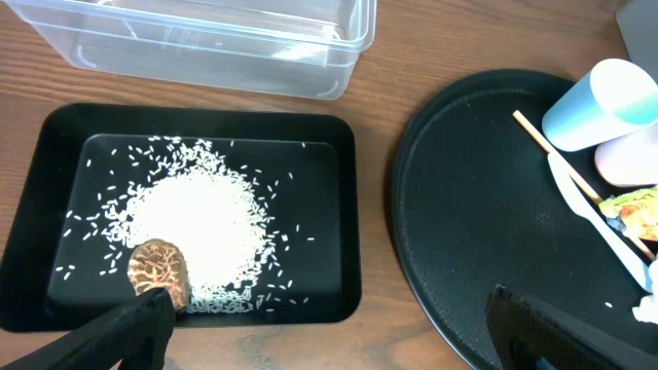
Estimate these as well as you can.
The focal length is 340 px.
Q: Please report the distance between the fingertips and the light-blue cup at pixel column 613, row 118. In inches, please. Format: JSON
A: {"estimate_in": 14.0}
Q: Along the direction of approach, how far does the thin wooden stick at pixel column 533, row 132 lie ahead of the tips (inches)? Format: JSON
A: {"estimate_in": 12.0}
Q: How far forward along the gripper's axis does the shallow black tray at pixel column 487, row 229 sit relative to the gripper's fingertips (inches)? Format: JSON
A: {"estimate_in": 8.6}
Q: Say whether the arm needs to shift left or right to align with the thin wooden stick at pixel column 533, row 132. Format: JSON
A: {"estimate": "right"}
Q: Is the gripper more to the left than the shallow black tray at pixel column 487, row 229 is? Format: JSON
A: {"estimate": true}
